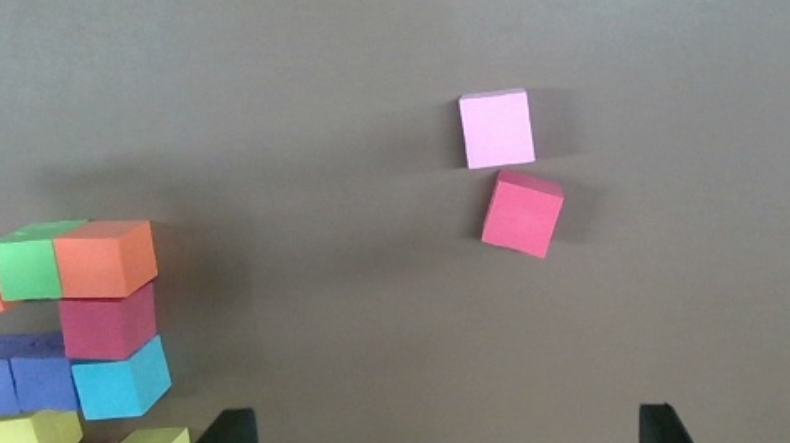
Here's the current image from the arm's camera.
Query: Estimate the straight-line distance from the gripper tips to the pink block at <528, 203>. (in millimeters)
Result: 420 mm
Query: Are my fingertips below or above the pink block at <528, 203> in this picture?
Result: below
